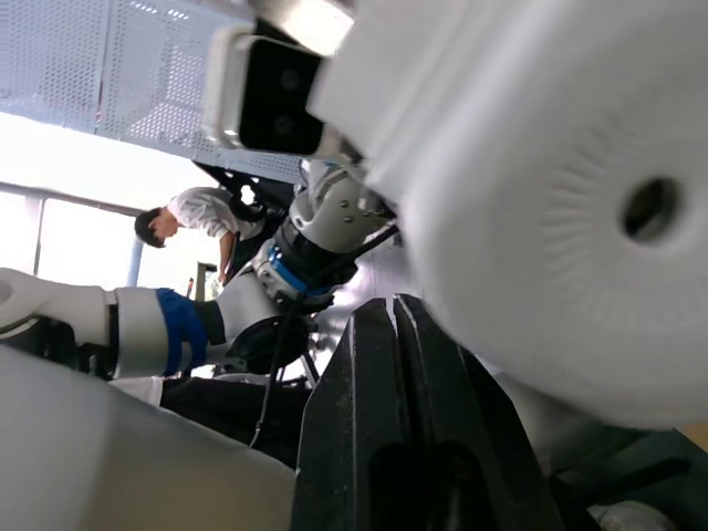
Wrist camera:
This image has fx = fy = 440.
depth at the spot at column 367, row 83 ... 6.4 centimetres
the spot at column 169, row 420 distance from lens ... 21.4 centimetres
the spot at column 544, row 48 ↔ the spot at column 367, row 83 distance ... 2.6 centimetres
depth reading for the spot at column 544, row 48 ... 4.8 centimetres
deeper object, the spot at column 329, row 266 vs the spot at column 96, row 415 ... the spot at column 329, row 266
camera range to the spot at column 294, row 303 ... 33.2 centimetres
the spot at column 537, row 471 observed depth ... 6.0 centimetres
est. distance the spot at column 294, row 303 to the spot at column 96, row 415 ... 16.6 centimetres
